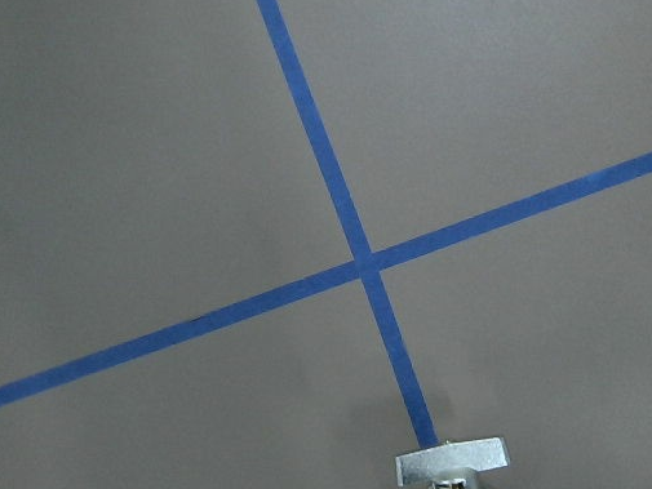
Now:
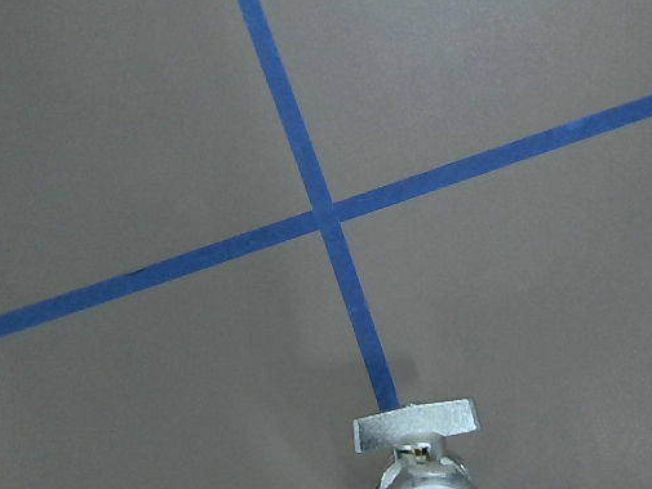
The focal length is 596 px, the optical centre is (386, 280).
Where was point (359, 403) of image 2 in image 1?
[400, 440]
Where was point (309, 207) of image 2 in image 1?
[350, 257]
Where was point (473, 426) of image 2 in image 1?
[504, 462]
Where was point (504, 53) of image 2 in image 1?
[527, 112]
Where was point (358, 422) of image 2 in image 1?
[399, 459]
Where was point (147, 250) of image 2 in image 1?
[207, 300]
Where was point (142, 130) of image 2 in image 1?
[200, 191]
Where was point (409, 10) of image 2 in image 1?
[439, 75]
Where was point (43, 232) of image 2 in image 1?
[114, 285]
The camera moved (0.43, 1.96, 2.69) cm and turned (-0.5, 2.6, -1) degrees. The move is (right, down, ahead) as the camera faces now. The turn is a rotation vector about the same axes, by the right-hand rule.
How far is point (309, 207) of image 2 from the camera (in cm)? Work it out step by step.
In image 1: (350, 257)
Lens distortion: small
Without the rotation = (350, 257) rotated by (0.5, -2.6, 1) degrees = (323, 251)
Parallax in y = 251 - 207 = 44 px
Pixels from centre = 251 - 280 = -29 px
Depth = (focal length * move down - pixels from centre * move ahead) / parallax = (596 * 1.96 - (-29) * 2.69) / 44 = (1168.16 - (-78.01)) / 44 = 1246.17 / 44 = 28.3 cm
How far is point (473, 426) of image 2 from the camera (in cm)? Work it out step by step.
In image 1: (504, 462)
Lens distortion: small
Without the rotation = (504, 462) rotated by (0.5, -2.6, 1) degrees = (473, 457)
Parallax in y = 457 - 426 = 31 px
Pixels from centre = 457 - 280 = 177 px
Depth = (focal length * move down - pixels from centre * move ahead) / parallax = (596 * 1.96 - 177 * 2.69) / 31 = (1168.16 - 476.13) / 31 = 692.03 / 31 = 22.3 cm
